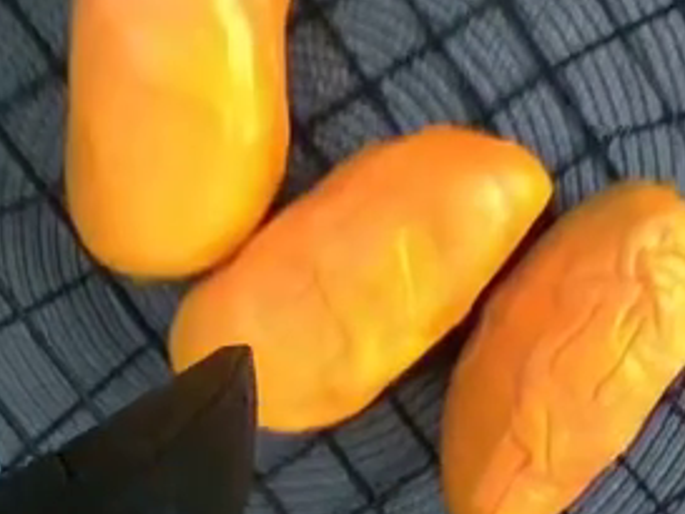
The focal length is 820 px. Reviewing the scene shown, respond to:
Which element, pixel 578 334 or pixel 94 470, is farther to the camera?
pixel 578 334

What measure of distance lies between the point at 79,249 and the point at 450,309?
121 millimetres

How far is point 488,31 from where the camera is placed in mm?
257

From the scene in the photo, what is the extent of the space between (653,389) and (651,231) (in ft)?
0.142

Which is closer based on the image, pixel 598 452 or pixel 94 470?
pixel 94 470

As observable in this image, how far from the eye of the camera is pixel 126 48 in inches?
8.20

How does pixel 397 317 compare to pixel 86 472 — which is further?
pixel 397 317

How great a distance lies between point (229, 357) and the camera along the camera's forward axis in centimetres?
10.3

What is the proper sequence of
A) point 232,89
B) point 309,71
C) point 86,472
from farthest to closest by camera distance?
1. point 309,71
2. point 232,89
3. point 86,472

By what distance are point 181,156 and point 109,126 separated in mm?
20

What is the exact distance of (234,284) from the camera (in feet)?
0.736

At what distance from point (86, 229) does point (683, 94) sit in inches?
7.52

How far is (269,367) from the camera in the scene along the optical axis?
0.219m

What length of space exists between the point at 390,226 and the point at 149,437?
141mm

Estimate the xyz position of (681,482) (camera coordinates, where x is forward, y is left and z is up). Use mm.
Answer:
(279, -119, -79)

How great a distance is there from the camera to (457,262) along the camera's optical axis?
21.6 cm

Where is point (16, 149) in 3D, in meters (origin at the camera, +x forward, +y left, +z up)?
(0.259, 0.101, 0.034)

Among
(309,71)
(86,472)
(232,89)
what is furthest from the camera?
(309,71)

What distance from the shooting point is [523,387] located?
8.56 inches

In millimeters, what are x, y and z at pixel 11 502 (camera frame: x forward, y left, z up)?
(67, 26, -20)

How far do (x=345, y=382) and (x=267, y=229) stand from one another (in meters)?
0.047

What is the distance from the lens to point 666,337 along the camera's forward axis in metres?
0.216

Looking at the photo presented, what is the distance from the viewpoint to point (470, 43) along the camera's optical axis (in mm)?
257
